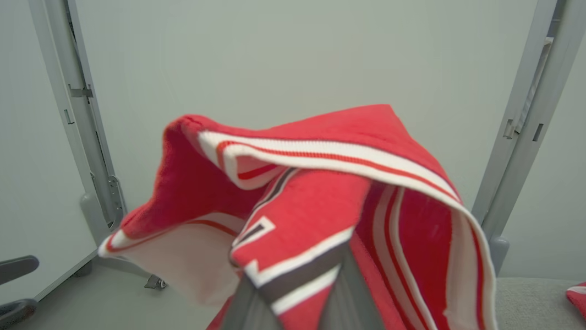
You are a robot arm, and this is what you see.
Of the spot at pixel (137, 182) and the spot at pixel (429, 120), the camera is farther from the spot at pixel (137, 182).
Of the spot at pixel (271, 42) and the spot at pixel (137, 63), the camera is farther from the spot at pixel (137, 63).
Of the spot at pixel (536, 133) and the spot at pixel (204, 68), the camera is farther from the spot at pixel (204, 68).
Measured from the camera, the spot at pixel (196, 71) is 635 millimetres away.
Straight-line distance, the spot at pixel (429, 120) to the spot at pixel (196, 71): 523 millimetres.
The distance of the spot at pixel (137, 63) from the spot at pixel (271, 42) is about 350 millimetres.
